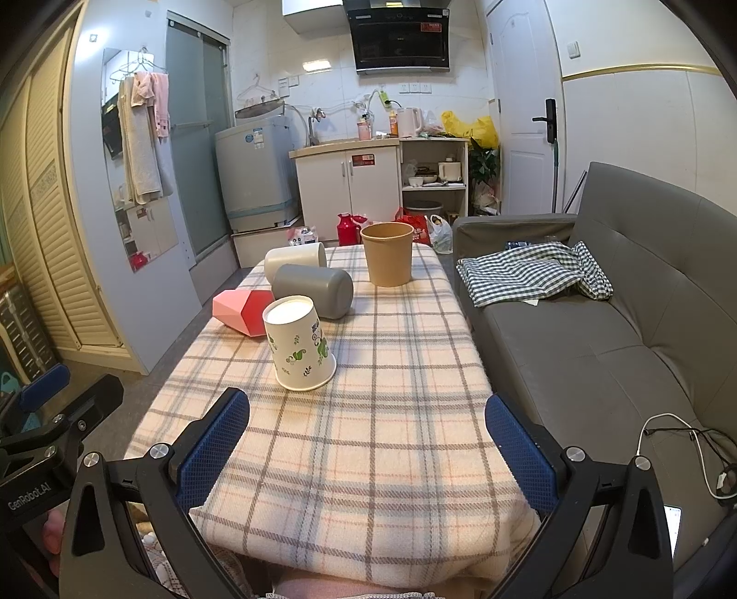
**Looking at this photo, what's the depth of the spot at (419,475)? Roughly is fine.**
About 20 cm from the camera.

**please estimate depth for the spot at (388,121)
Roughly is fine.**
It's roughly 189 cm from the lens.

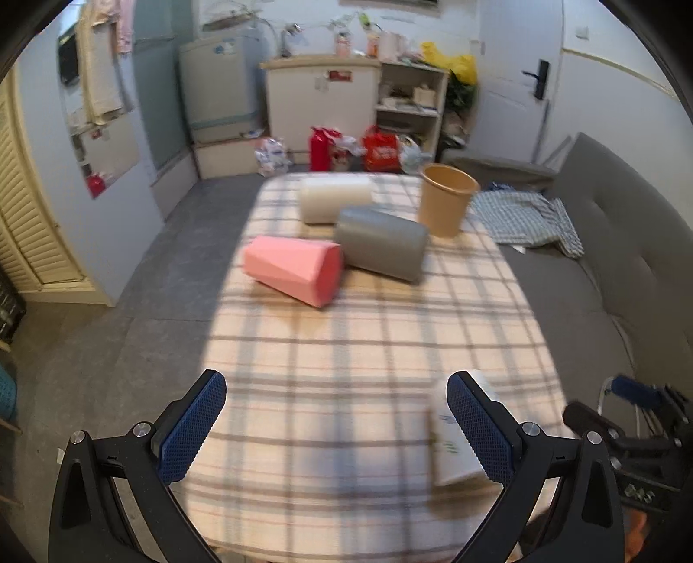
**Looking at this photo, what's the depth of the spot at (432,367)? Roughly is fine.**
About 25 cm from the camera.

**please estimate depth for the spot at (388,183)
Roughly is fine.**
It's roughly 49 cm from the lens.

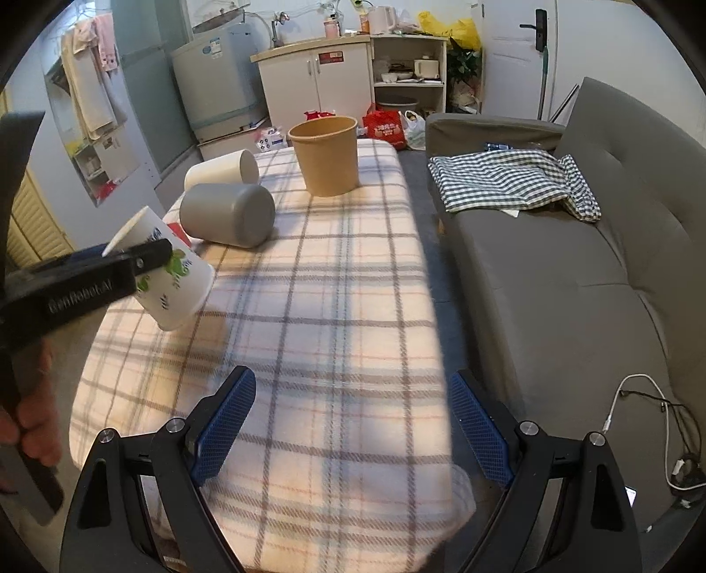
**Looking at this photo, what's the depth of the spot at (369,364)? Roughly is fine.**
About 19 cm from the camera.

**please estimate depth for the spot at (451,361)
Roughly is fine.**
It's roughly 70 cm from the lens.

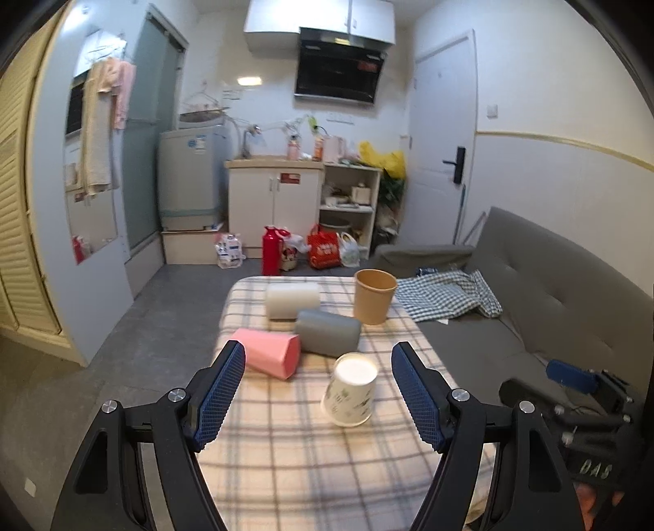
**Looking at this photo, what's the depth of the spot at (442,170)? Roughly is fine.**
About 153 cm from the camera.

**please estimate depth for the spot at (452,138)
Roughly is fine.**
It's roughly 135 cm from the lens.

